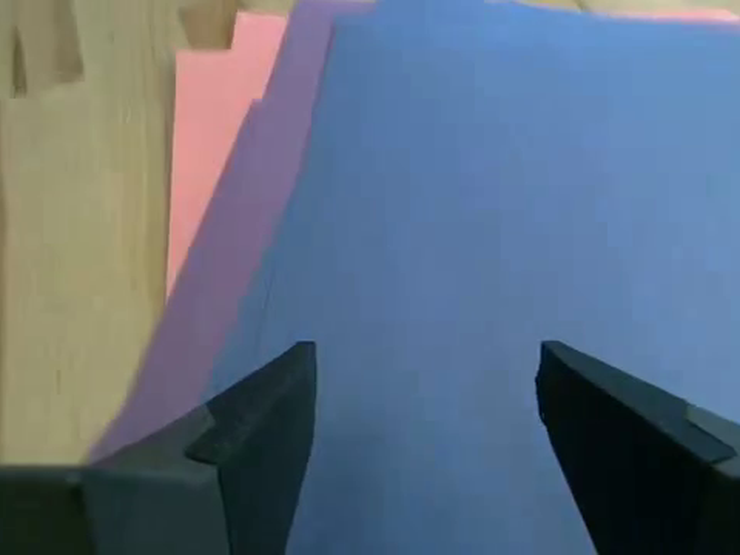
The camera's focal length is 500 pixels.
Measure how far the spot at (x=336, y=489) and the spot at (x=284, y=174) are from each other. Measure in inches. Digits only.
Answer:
4.2
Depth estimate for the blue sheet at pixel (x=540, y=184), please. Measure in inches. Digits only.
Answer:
6.8
